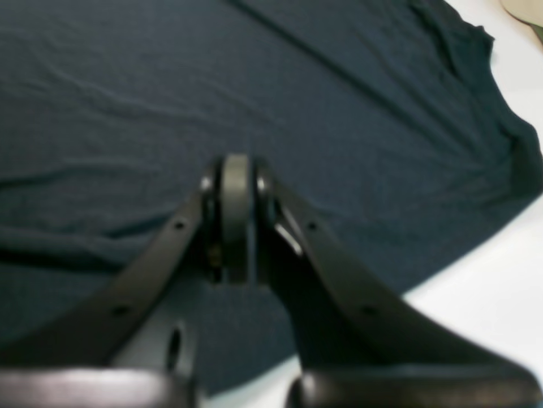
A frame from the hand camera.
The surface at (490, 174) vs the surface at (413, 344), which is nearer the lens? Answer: The surface at (413, 344)
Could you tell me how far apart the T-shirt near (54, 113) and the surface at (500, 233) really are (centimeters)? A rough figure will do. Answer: 38 cm
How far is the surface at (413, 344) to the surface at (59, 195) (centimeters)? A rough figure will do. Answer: 24 cm
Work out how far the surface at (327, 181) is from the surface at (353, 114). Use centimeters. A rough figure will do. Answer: 8 cm
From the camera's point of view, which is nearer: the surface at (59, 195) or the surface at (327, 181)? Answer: The surface at (59, 195)
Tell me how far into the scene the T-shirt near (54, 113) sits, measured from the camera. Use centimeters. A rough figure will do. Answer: 25 cm
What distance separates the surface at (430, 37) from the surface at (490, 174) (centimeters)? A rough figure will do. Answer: 18 cm
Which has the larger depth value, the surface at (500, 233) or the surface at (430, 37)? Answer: The surface at (430, 37)
